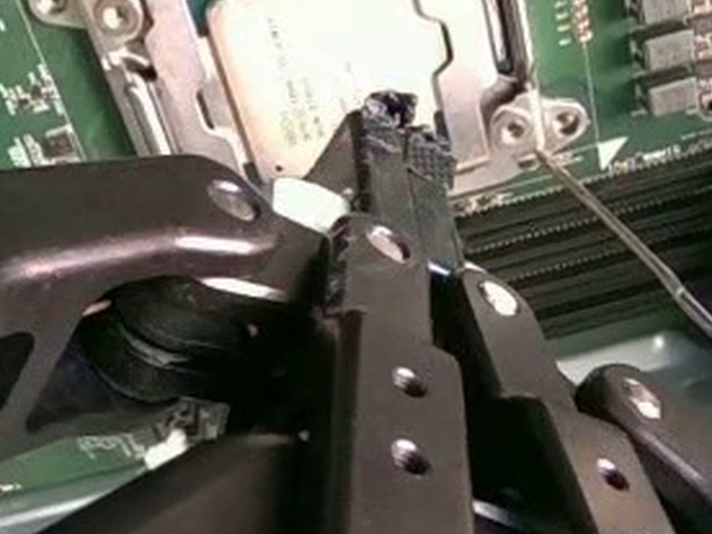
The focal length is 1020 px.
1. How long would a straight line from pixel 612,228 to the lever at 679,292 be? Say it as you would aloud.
Three centimetres.
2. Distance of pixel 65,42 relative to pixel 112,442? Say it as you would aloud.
Ten centimetres.
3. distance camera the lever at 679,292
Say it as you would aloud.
Twenty-four centimetres.
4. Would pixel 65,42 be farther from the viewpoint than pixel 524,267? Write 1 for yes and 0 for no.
0
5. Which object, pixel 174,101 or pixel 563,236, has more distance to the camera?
Pixel 563,236.
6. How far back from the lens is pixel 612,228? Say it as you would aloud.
Twenty-two centimetres.
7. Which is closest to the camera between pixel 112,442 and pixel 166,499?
Pixel 166,499.
